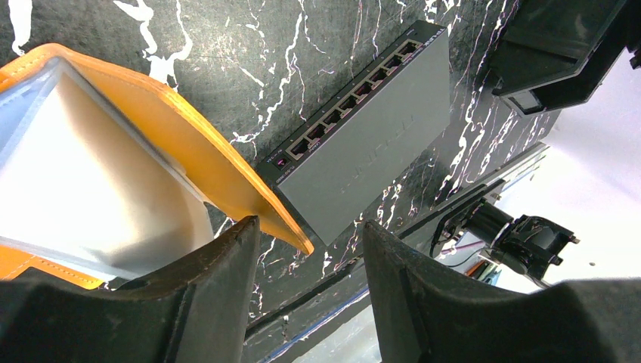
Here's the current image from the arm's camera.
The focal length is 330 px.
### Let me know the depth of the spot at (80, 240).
approx. 0.138 meters

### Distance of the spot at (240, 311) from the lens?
approx. 0.115 meters

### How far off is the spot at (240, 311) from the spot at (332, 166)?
approx. 0.126 meters

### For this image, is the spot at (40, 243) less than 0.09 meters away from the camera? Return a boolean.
false

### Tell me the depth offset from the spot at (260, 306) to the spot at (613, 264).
approx. 0.385 meters

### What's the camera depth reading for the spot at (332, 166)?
approx. 0.221 meters

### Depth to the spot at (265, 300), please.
approx. 0.311 meters

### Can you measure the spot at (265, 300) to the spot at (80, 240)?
approx. 0.201 meters

